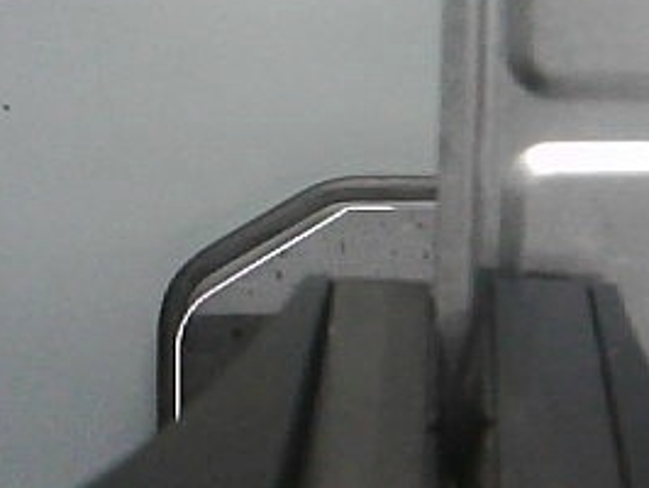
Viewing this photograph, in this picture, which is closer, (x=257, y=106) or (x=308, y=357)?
(x=308, y=357)

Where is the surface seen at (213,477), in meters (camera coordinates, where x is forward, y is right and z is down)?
(0.085, -0.007, 0.016)

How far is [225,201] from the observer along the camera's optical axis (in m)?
0.998

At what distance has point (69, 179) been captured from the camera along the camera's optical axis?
0.940m

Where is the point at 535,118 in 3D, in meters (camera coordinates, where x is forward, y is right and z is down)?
(0.124, 0.022, -0.013)

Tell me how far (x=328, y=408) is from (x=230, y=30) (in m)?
0.867

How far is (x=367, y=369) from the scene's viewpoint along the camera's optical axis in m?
0.108

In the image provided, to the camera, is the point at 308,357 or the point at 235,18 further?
the point at 235,18

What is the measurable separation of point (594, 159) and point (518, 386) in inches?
1.31

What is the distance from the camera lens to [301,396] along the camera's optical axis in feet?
0.323

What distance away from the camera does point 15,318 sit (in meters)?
0.962

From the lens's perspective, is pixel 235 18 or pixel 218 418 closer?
pixel 218 418

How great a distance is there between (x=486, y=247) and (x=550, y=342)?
0.066 ft

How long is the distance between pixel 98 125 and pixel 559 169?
83.6cm

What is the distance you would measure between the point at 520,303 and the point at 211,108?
0.856 metres

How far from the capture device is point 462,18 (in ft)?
0.403

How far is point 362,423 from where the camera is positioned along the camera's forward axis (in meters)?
0.101

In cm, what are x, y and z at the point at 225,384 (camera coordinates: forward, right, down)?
(10.0, -0.8, 1.1)

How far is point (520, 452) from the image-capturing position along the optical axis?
0.305 ft

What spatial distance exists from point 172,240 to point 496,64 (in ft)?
2.891

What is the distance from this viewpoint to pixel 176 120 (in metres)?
0.950
